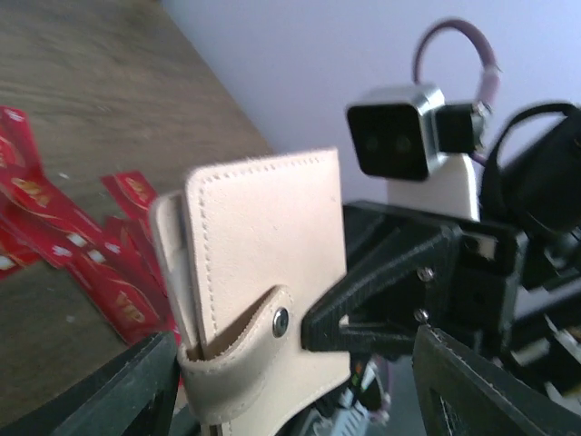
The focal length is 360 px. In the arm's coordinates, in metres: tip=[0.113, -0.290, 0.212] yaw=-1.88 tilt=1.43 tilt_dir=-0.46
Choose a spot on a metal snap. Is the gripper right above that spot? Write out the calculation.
Metal snap: at (281, 318)
Spot straight below the gripper: (240, 383)
Gap right in the image ≈ 0.007 m
Gap up in the image ≈ 0.022 m
Image right, in the arm's axes = (cos(yaw), sin(yaw)) = (cos(-1.88), sin(-1.88)) = (-0.304, -0.953)
Image up, in the arm's axes = (-sin(yaw), cos(yaw)) = (0.953, -0.304)
Move = gap right · image right + gap up · image up = 0.007 · (-0.304, -0.953) + 0.022 · (0.953, -0.304) = (0.019, -0.013) m
Target = tip + move = (0.113, -0.290) + (0.019, -0.013) = (0.132, -0.303) m
Distance to move = √(0.019² + (-0.013)²) = 0.023 m
Lined up (within 0.02 m)? 0.023 ≥ 0.02, so no
